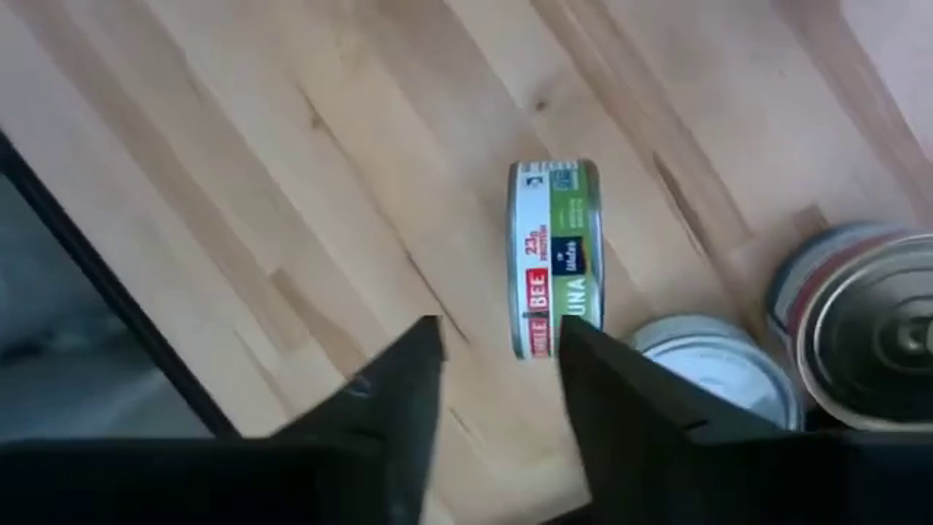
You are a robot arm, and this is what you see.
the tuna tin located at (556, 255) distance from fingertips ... 7 centimeters
